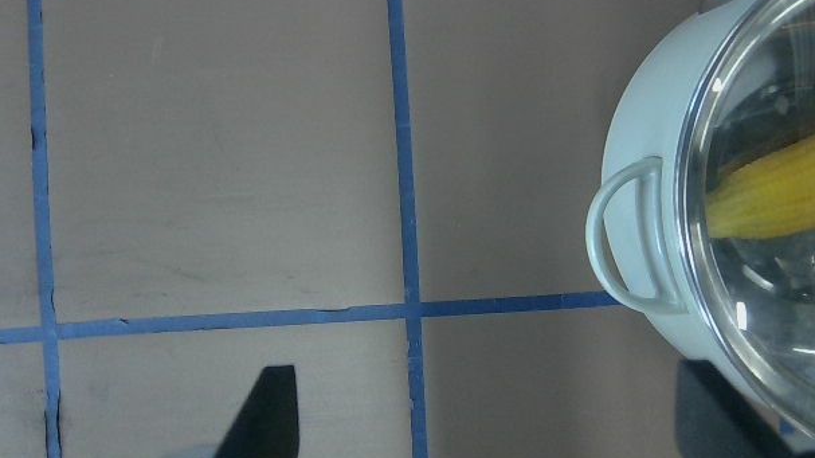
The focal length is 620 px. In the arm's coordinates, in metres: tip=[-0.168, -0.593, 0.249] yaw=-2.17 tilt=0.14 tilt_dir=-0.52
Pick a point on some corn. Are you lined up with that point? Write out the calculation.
Corn: at (792, 192)
Spot straight below the gripper: (456, 254)
Offset right in the image ≈ 0.171 m
Offset up in the image ≈ 0.042 m
Image right, in the arm's axes = (cos(yaw), sin(yaw)) = (cos(-2.17), sin(-2.17)) = (-0.564, -0.826)
Image up, in the arm's axes = (-sin(yaw), cos(yaw)) = (0.826, -0.564)
Move = offset right * image right + offset up * image up = 0.171 * (-0.564, -0.826) + 0.042 * (0.826, -0.564) = (-0.062, -0.165) m
Goal = tip + move = (-0.168, -0.593) + (-0.062, -0.165) = (-0.230, -0.758) m
Distance to move = sqrt((-0.062)^2 + (-0.165)^2) = 0.176 m
Lined up (within 0.02 m)? 0.176 >= 0.02, so no
